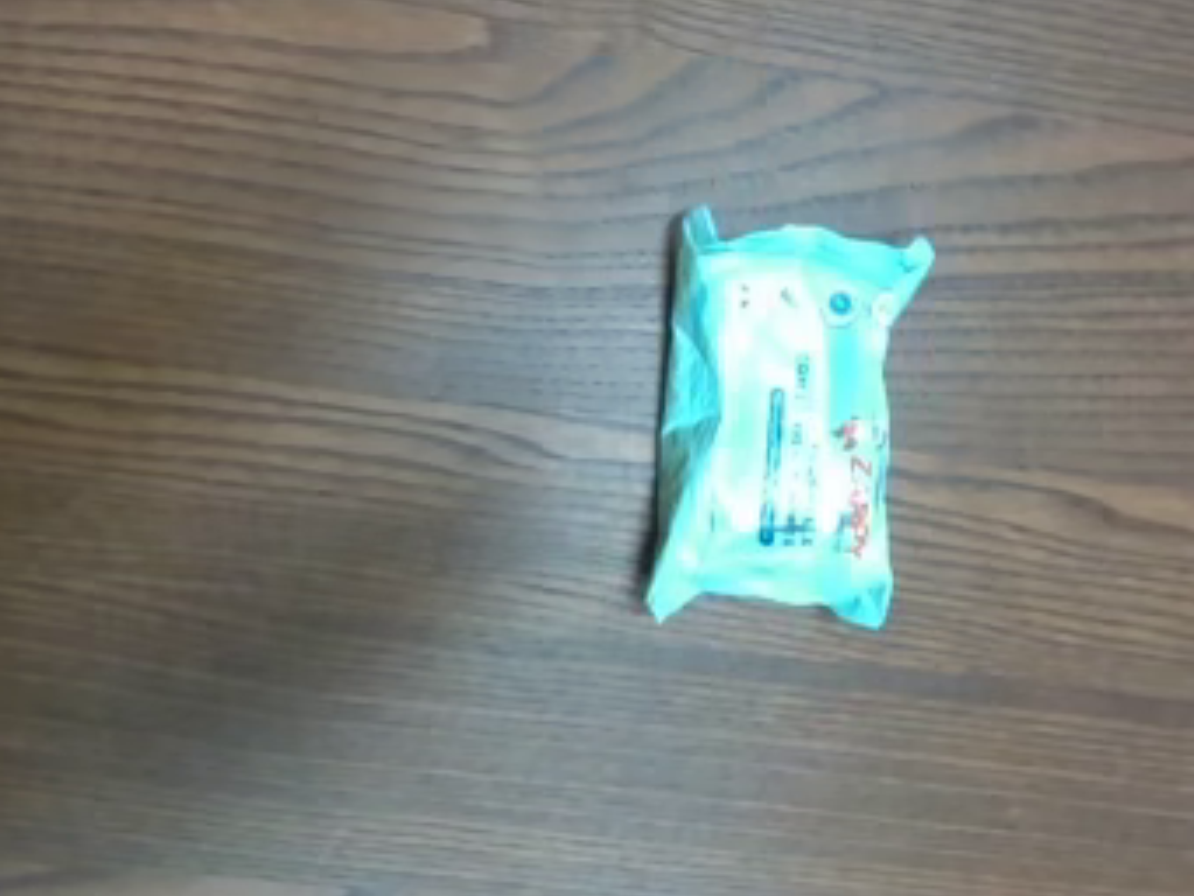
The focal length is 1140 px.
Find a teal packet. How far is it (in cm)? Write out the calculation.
Position in the image: (796, 292)
Opposite edges: (762, 595), (808, 227)
Size in pixels = √((808 - 762)² + (595 - 227)²) = 371 px
Real size ≈ 11.6 cm
Depth = focal length · real size / size in pixels = 1140 · 11.6 / 371 = 35.6 cm
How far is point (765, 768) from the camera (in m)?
0.386
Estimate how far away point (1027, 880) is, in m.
0.399
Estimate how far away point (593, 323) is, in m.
0.370
